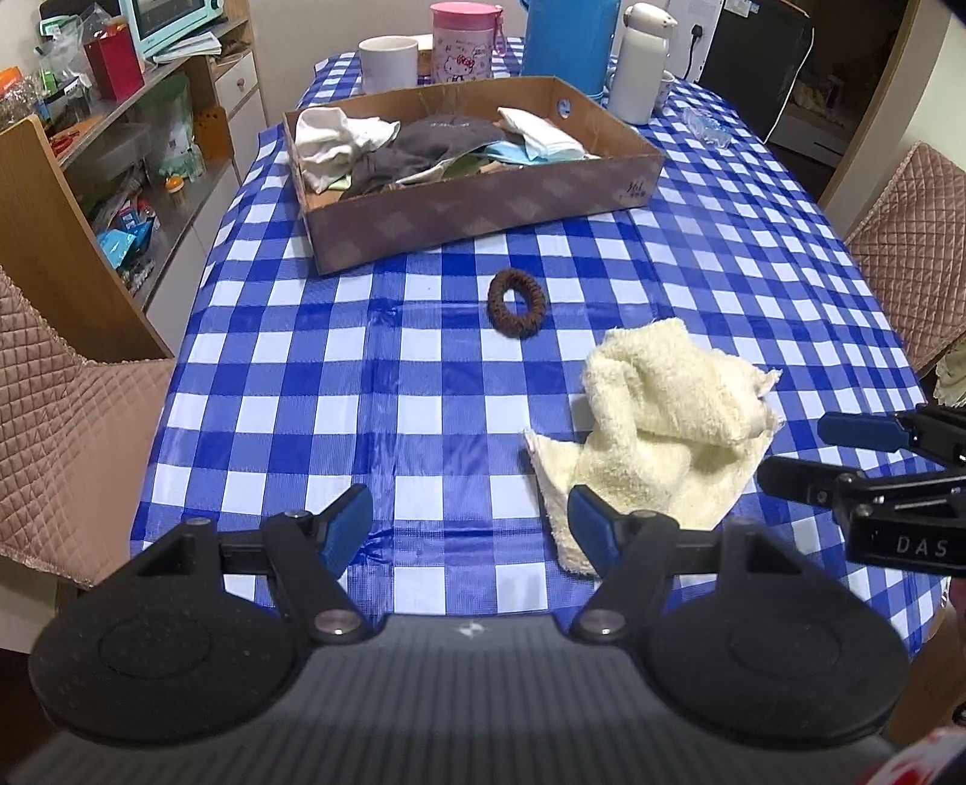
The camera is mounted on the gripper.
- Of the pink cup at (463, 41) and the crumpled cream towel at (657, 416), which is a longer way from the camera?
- The pink cup sits farther back.
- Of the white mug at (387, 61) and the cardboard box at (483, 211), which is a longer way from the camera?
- The white mug sits farther back.
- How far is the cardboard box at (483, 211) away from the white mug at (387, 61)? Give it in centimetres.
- About 33.2 cm.
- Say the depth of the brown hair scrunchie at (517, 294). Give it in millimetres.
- The camera is 341 mm from the brown hair scrunchie at (517, 294).
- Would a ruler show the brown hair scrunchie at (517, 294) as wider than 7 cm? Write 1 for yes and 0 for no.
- 0
